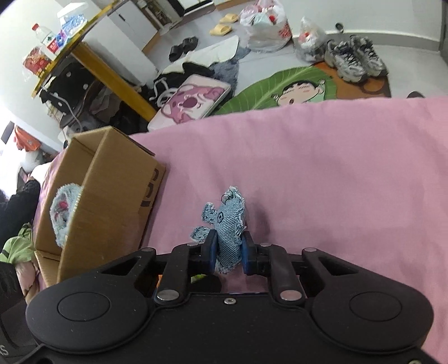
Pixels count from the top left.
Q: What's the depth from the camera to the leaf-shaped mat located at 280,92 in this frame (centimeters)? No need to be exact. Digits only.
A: 83
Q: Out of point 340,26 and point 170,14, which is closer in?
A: point 340,26
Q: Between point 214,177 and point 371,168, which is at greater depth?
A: point 214,177
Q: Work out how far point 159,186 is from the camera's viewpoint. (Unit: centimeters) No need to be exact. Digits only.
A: 25
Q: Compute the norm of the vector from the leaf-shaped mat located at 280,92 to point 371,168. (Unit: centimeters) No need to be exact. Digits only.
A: 79
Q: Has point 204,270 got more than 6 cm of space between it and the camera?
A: yes
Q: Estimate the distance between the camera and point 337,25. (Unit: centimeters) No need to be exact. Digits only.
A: 70
